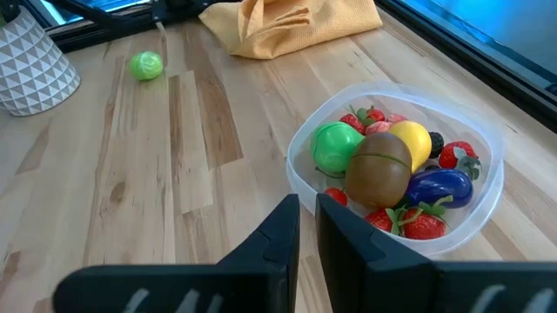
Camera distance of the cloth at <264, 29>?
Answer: 0.450 m
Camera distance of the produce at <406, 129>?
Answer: 0.266 m
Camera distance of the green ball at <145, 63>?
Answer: 0.467 m
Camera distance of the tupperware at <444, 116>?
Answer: 0.299 m
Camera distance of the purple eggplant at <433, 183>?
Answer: 0.239 m
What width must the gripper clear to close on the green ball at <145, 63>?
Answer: 0.052 m
